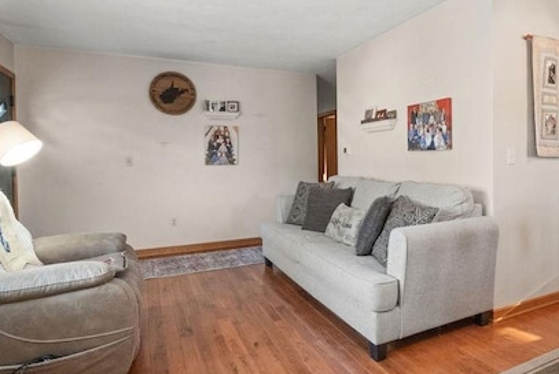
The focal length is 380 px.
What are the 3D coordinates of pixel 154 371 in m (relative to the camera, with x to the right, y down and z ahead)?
(-0.64, 0.98, 2.24)

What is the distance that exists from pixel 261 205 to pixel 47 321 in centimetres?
336

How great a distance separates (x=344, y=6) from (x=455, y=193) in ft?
5.47

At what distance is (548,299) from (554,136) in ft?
4.01

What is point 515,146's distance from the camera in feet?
7.83

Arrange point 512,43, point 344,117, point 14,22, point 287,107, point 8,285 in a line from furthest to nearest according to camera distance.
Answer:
point 287,107, point 344,117, point 14,22, point 512,43, point 8,285

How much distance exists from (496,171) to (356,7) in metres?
1.64

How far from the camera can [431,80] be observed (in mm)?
2835

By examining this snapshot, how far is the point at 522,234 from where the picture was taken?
2.48 meters

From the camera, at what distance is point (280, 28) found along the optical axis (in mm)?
3392

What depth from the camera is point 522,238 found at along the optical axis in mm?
2483

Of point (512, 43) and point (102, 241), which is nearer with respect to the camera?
point (512, 43)

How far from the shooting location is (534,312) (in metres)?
2.52

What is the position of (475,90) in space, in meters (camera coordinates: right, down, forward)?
(1.39, -0.68, 2.42)

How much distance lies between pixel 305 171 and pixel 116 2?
3.13 m

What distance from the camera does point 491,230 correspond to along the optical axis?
89.3 inches

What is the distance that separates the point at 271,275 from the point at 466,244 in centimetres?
204

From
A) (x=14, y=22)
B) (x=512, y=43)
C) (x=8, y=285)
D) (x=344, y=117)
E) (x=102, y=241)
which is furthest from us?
(x=344, y=117)

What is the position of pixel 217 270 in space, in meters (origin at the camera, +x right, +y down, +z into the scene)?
(-0.59, 0.83, 4.06)

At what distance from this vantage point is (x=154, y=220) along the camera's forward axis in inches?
189

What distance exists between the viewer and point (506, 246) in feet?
7.97

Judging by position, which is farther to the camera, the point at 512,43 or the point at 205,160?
the point at 205,160

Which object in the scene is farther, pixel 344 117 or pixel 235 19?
pixel 344 117
